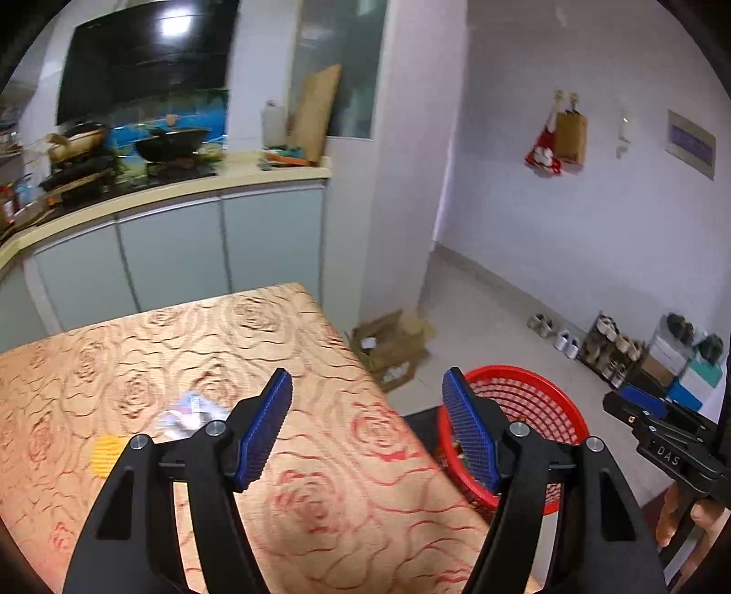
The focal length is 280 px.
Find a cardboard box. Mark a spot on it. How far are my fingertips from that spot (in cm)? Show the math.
Where the fingertips would meet: pixel (364, 377), depth: about 13.1 cm
Cardboard box: pixel (392, 362), depth: about 101.6 cm
Forward = object depth - fingertip depth = 101.6 - 13.1 = 88.5 cm
Right of the fingertips: about 10.0 cm
Down from the fingertips: about 17.9 cm
Total distance = sqrt(forward^2 + right^2 + down^2) = sqrt(88.5^2 + 10.0^2 + 17.9^2) = 90.8 cm
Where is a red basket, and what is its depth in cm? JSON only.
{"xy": [526, 396], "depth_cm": 33.2}
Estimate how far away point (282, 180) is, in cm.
85.5
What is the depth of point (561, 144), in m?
1.200
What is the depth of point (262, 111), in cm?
109.5
